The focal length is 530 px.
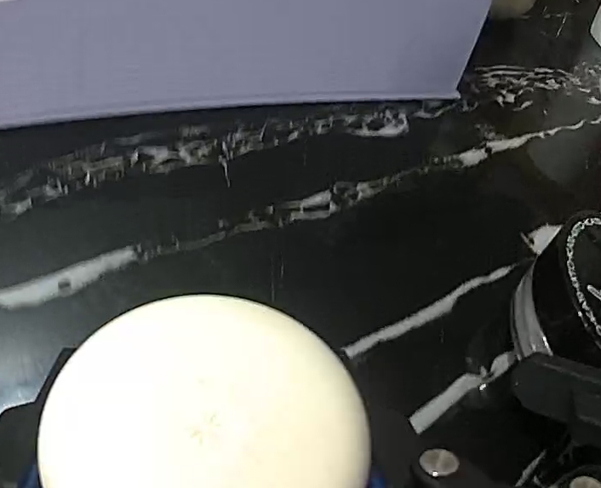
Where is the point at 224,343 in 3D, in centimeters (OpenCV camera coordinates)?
(-1.2, 1.6, 8.1)

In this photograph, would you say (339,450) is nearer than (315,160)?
Yes

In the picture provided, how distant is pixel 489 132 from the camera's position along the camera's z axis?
0.235 meters

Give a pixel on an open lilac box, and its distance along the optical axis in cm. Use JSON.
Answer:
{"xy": [214, 59], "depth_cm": 18.9}

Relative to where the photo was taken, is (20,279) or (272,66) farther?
(272,66)

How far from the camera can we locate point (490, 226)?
0.201 m

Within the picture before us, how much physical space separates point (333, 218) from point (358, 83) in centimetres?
6.9

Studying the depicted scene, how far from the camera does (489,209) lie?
0.206m

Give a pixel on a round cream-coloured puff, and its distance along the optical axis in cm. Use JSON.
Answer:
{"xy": [203, 446], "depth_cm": 7.0}

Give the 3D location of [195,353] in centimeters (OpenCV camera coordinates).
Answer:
(-1.6, 1.7, 7.9)

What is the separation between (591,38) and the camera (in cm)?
33.3

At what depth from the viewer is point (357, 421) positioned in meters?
0.082

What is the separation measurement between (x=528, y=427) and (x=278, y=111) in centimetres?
15.6

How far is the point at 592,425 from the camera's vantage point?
117 mm

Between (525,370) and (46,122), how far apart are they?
0.195m

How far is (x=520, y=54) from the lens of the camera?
0.287 metres

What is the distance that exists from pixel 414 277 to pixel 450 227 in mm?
30

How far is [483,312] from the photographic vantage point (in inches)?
6.99

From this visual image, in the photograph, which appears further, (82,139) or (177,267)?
(82,139)
